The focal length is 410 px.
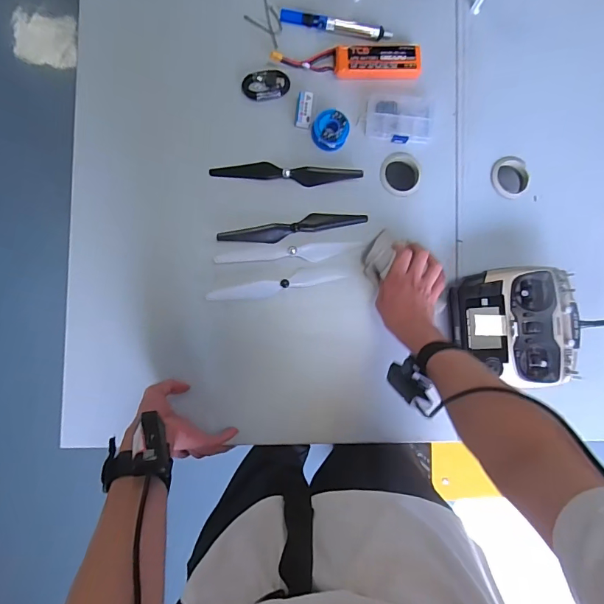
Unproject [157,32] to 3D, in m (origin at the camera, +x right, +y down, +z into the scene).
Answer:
(-0.211, -0.394, 0.606)

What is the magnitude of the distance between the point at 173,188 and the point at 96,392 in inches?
13.19

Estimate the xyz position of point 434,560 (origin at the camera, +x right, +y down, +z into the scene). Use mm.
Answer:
(137, 268, 430)

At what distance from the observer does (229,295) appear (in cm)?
61.9

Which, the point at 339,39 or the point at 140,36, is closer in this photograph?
the point at 140,36

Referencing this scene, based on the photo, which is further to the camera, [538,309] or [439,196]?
[439,196]

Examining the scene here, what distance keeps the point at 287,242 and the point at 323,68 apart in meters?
0.28

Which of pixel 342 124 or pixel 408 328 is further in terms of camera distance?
pixel 342 124

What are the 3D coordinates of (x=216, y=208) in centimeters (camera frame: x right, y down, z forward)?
(-12.8, -14.2, 62.5)

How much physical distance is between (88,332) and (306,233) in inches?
14.46

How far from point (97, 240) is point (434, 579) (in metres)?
0.61

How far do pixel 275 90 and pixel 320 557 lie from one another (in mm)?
640

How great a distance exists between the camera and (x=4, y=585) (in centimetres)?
181.7

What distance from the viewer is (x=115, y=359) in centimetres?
66.8

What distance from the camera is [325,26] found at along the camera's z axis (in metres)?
0.65

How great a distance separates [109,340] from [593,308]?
1209 millimetres

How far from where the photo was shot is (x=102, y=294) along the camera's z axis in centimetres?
64.2

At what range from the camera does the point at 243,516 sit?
0.53 m

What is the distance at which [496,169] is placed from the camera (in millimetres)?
684

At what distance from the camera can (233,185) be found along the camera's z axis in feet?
2.09

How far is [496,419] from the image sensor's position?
36.7 centimetres
